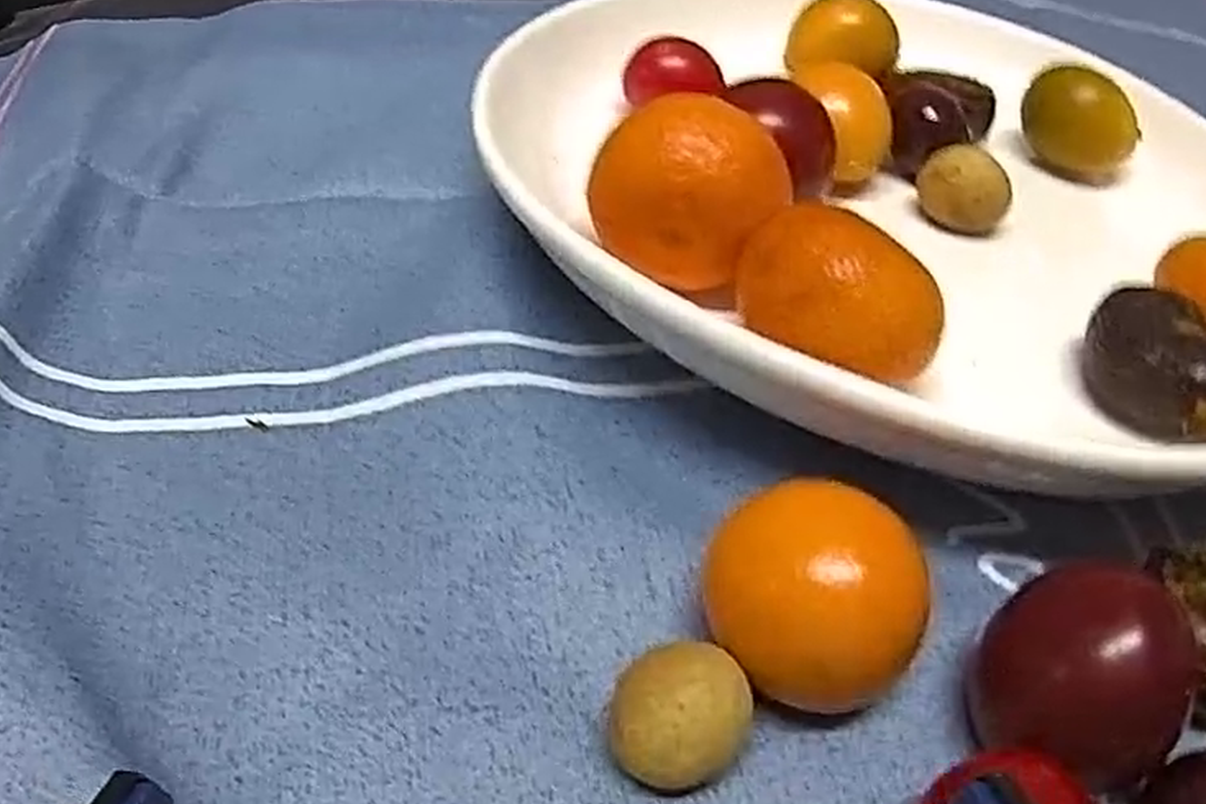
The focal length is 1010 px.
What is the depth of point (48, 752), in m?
0.14
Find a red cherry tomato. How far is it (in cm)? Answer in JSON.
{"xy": [665, 66], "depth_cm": 27.2}
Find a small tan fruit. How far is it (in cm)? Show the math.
Location: (683, 696)
Opposite edges: (655, 789), (704, 642)
Span in pixels = sqrt((704 - 655)**2 + (789 - 642)**2) = 155 px
Physical span ~ 2.4 cm
Depth = focal length * physical span / span in pixels = 1010 * 2.4 / 155 = 15.6 cm
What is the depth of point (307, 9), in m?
0.36
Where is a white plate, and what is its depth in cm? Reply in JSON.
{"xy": [1021, 266], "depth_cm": 25.5}
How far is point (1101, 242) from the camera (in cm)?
26.9
